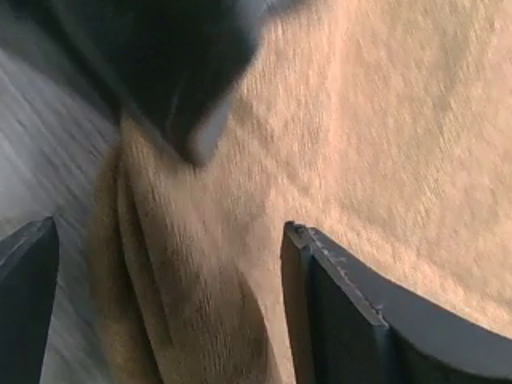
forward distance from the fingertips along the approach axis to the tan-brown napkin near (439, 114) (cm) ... 8.2
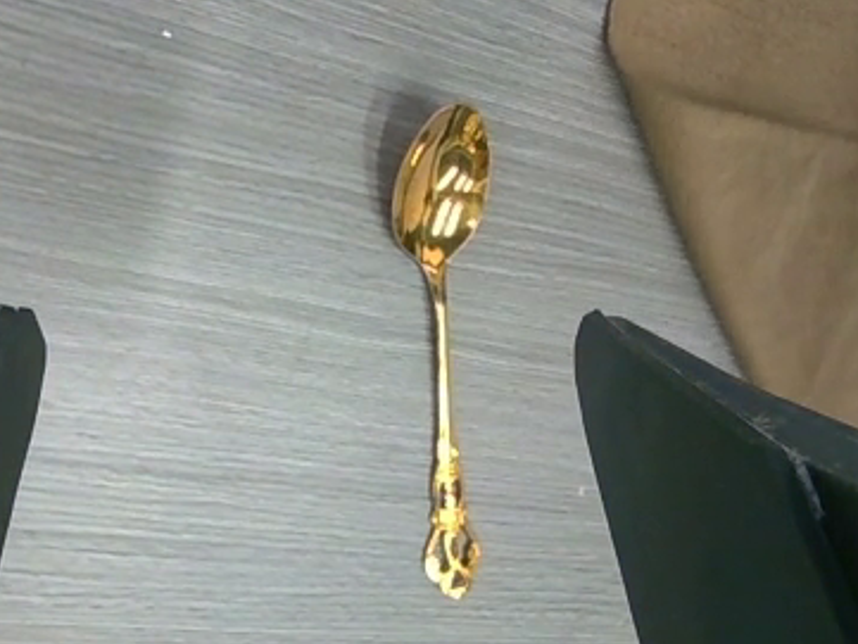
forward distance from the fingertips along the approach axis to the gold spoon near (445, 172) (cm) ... 15.0
